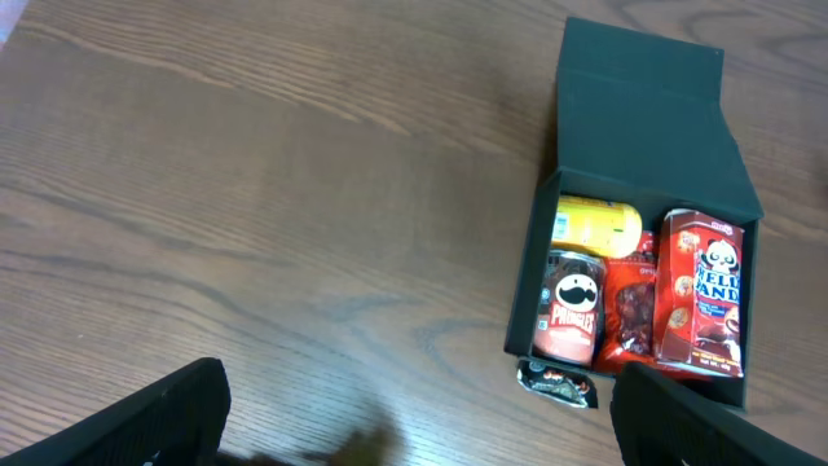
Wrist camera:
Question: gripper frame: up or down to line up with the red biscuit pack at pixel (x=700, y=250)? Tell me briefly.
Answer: The gripper should go down.

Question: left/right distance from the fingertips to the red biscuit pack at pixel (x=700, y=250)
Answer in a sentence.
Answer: The arm's lateral step to align the jaws with the red biscuit pack at pixel (x=700, y=250) is 26.2 cm right.

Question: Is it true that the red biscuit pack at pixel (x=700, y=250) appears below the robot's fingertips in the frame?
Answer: No.

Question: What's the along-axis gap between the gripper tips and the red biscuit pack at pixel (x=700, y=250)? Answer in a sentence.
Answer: The fingertips would draw level with the red biscuit pack at pixel (x=700, y=250) after a forward move of 26.8 cm.

